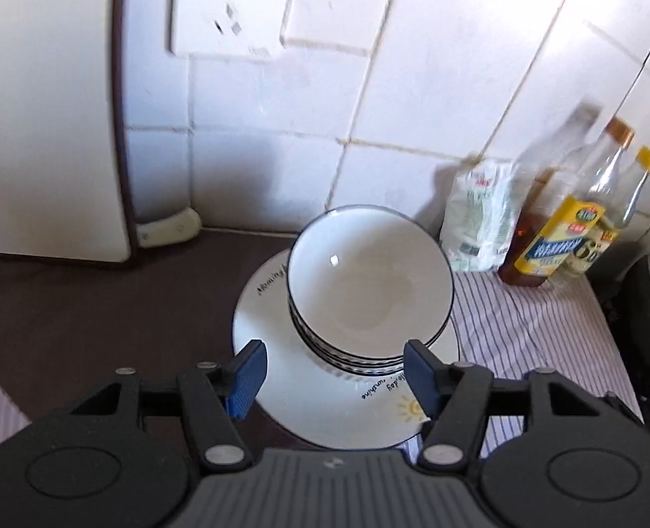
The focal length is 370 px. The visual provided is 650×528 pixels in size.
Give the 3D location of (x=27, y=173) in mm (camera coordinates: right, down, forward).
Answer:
(-286, -88, 267)

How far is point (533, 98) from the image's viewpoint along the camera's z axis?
31.5 centimetres

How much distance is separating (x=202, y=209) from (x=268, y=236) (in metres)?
0.082

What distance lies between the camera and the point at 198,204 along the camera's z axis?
397mm

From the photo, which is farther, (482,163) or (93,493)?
(482,163)

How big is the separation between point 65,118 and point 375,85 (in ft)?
0.901

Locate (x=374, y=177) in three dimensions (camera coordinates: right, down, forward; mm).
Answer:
(53, -93, 394)

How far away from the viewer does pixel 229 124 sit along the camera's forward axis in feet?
1.075

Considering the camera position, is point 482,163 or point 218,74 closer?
point 218,74

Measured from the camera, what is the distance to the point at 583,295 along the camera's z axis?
19.28 inches

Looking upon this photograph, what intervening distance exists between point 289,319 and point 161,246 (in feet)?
0.557

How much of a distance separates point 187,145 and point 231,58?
102 millimetres

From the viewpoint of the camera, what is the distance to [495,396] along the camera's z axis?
0.295 ft

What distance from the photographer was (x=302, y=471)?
57 mm

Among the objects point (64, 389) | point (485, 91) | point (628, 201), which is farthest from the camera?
point (628, 201)

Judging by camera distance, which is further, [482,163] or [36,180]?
[482,163]

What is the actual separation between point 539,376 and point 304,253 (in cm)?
19.3

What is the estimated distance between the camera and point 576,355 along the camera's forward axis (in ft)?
1.361

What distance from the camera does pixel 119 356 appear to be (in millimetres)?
292

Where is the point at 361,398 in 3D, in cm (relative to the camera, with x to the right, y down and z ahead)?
(3.0, 11.3, 29.9)

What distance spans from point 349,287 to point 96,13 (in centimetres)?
28.6

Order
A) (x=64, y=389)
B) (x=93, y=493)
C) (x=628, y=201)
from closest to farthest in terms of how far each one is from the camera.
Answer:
(x=93, y=493)
(x=64, y=389)
(x=628, y=201)

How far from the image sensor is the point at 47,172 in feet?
0.894
